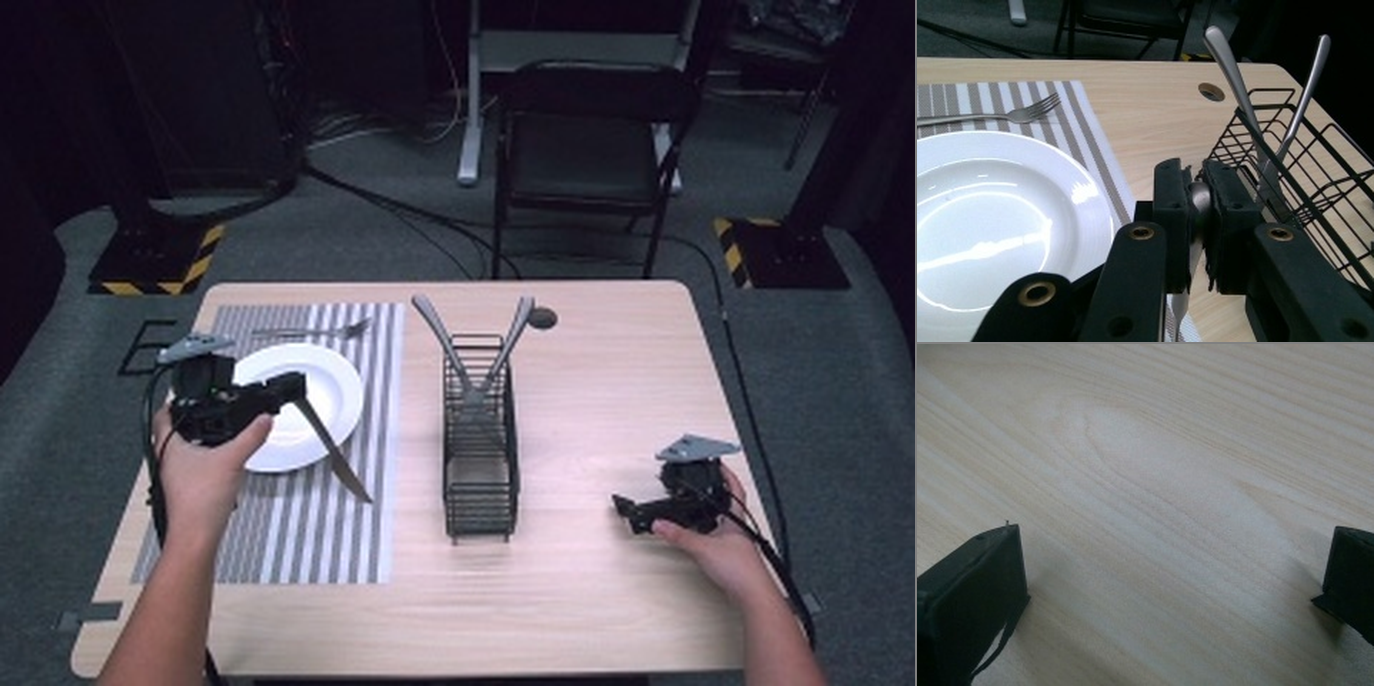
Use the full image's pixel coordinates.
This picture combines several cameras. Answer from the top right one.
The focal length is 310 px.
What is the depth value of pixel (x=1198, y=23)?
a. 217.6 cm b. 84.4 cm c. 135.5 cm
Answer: a. 217.6 cm
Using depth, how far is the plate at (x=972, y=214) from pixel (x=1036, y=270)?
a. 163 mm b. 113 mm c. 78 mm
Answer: c. 78 mm
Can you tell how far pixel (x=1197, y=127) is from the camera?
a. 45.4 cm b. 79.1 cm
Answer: a. 45.4 cm
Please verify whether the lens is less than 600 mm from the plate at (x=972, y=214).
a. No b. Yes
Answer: b. Yes
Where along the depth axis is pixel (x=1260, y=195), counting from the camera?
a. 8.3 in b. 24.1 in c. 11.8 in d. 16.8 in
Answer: c. 11.8 in
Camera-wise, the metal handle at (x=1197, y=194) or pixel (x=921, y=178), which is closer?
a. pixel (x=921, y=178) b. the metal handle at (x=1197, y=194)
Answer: b. the metal handle at (x=1197, y=194)
